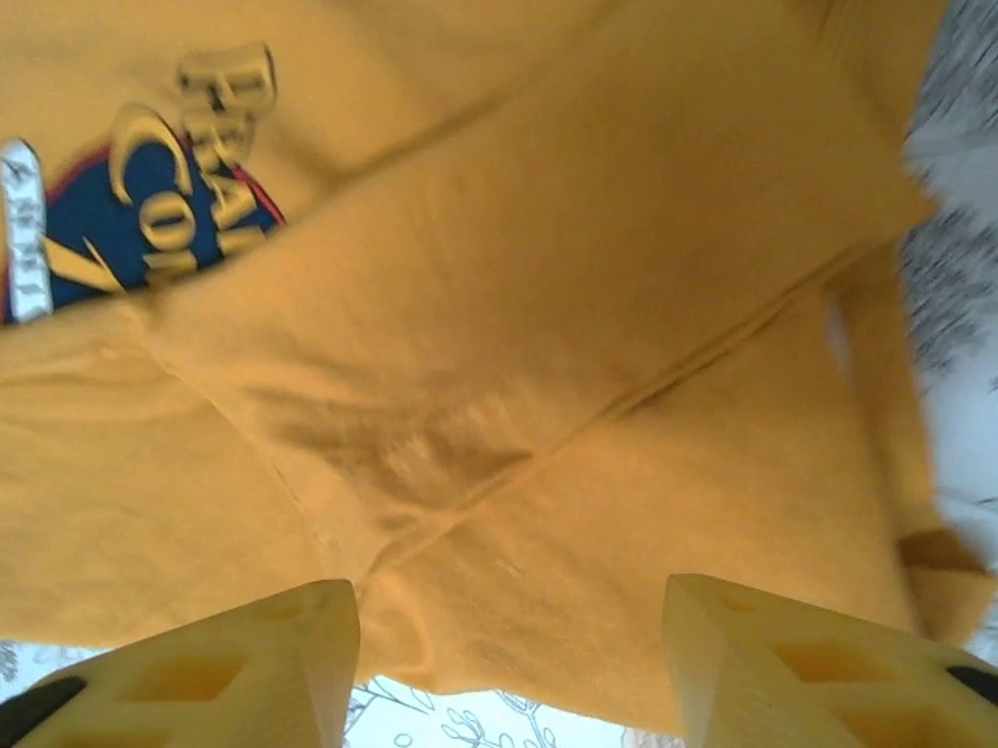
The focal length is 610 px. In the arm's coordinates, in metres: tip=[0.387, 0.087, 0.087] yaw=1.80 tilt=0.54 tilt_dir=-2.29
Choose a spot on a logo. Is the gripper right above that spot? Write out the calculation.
Logo: pixel (139, 217)
Spot straight below the gripper: (590, 511)
Offset right in the image ≈ -0.160 m
Offset up in the image ≈ 0.092 m
Image right, in the arm's axes = (cos(yaw), sin(yaw)) = (cos(1.80), sin(1.80)) = (-0.227, 0.974)
Image up, in the arm's axes = (-sin(yaw), cos(yaw)) = (-0.974, -0.227)
Move = offset right · image right + offset up · image up = -0.160 · (-0.227, 0.974) + 0.092 · (-0.974, -0.227) = (-0.053, -0.177) m
Target = tip + move = (0.387, 0.087) + (-0.053, -0.177) = (0.334, -0.090) m
Distance to move = √((-0.053)² + (-0.177)²) = 0.185 m
Lined up (within 0.02 m)? 0.185 ≥ 0.02, so no
